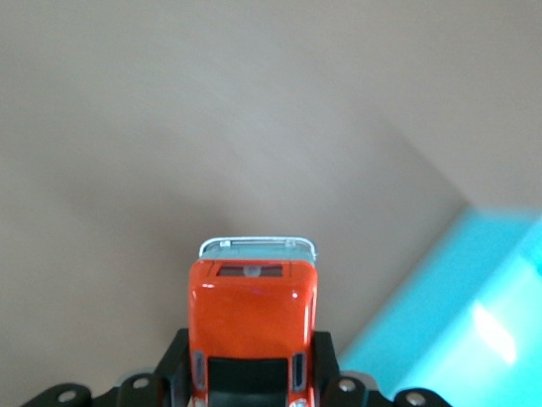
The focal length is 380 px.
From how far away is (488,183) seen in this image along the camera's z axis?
347 mm

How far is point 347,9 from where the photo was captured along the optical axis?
1.050 ft

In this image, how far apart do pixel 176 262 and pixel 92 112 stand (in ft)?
0.453

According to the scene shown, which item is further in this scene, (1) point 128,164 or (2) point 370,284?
(2) point 370,284

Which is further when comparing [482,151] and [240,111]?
[482,151]

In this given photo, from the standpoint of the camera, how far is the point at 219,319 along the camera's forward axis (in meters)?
0.132

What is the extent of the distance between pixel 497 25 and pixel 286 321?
0.344 metres

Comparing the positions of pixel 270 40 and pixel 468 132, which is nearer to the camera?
pixel 270 40

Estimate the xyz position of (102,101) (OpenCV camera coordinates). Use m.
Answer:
(-0.134, -0.080, 0.308)

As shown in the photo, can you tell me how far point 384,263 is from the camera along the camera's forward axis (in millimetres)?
345

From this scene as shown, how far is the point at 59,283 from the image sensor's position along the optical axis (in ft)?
1.046

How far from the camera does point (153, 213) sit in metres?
0.321

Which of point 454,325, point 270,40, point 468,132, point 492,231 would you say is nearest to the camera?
point 454,325

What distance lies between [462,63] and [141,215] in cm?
30.7

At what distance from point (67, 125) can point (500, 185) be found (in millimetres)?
379

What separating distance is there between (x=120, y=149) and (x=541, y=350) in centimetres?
44.1

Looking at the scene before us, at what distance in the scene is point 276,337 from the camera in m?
0.131

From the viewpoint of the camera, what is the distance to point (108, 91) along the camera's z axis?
308 mm

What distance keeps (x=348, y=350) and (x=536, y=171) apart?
24.4cm

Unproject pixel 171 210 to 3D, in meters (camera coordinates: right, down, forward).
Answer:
(-0.082, 0.006, 0.322)

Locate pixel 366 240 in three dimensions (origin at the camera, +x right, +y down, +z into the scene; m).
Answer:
(0.085, 0.033, 0.341)

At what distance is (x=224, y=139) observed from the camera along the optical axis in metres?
0.321

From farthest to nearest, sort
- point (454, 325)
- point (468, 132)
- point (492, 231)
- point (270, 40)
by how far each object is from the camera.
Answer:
point (468, 132) > point (270, 40) > point (492, 231) > point (454, 325)
